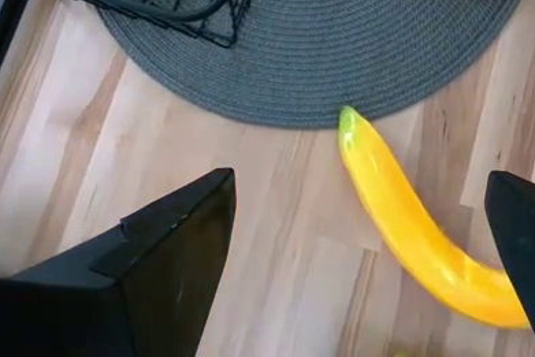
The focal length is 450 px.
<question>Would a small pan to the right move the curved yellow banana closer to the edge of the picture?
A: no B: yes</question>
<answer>A</answer>
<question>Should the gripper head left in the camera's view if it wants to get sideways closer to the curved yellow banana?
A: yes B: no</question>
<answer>B</answer>
